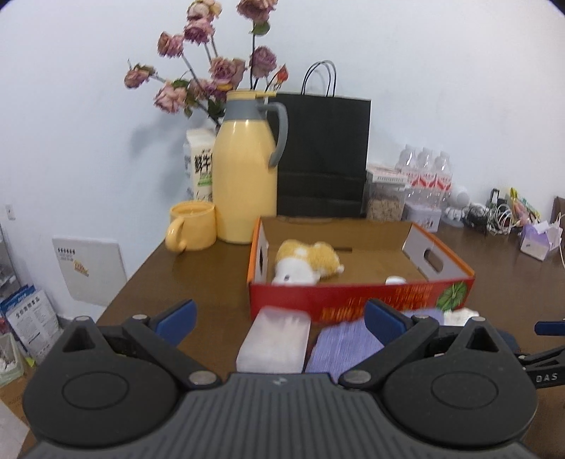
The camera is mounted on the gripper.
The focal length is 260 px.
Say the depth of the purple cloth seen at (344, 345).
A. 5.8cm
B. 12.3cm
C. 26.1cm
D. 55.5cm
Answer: C
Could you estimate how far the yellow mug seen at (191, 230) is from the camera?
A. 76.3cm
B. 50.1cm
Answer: B
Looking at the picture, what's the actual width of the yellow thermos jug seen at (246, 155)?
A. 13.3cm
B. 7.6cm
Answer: A
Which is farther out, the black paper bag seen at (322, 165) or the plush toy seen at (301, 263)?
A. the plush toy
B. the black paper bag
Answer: B
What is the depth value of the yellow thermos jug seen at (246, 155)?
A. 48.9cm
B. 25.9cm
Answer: A
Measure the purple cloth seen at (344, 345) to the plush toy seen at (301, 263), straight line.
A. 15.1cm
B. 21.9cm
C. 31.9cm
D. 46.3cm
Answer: A
